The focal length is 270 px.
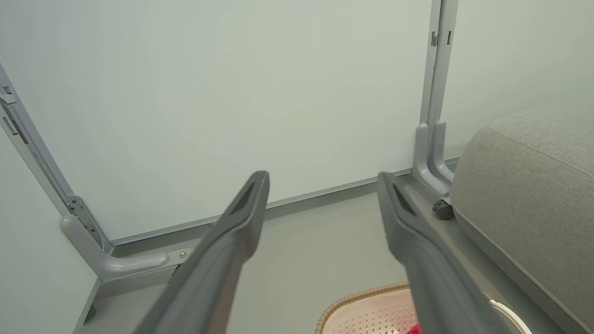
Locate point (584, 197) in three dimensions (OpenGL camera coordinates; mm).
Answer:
(429, -46, -355)

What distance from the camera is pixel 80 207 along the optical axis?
2.164 feet

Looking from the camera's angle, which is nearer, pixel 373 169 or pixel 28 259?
pixel 28 259

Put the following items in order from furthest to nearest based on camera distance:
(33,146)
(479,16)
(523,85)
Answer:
(523,85)
(479,16)
(33,146)

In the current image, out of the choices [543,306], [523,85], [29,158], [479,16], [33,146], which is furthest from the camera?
[523,85]

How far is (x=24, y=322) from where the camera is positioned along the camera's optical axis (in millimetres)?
415

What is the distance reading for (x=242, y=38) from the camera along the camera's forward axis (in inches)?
23.08

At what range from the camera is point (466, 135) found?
2.805 ft

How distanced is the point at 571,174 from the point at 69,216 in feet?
3.007

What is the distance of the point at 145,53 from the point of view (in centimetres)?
55.8

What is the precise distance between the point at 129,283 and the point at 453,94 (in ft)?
3.411

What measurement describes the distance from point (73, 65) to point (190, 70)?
8.53 inches

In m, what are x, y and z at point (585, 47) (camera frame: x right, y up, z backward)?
(0.993, 0.415, -0.807)

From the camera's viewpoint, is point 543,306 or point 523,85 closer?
point 543,306

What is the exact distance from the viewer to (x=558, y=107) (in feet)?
1.714

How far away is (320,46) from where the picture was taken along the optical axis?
629 millimetres

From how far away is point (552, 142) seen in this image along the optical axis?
428 mm

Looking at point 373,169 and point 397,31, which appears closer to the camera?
point 397,31

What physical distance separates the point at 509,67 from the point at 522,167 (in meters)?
0.517

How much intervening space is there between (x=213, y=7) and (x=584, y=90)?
1.303 metres

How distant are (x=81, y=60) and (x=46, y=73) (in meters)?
0.073

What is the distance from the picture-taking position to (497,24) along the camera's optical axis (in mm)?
702

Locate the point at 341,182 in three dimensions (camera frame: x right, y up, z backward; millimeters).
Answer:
(139, -47, -829)
